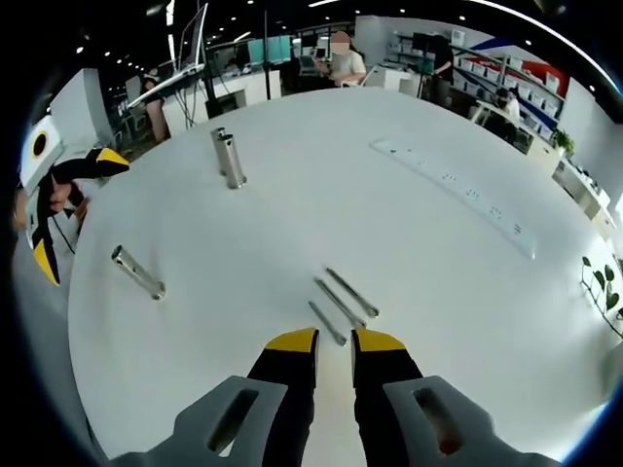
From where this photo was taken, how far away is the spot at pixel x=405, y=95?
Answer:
26.0 in
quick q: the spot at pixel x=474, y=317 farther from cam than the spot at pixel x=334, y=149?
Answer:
No
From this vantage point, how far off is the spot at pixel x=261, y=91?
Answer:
62.4 in
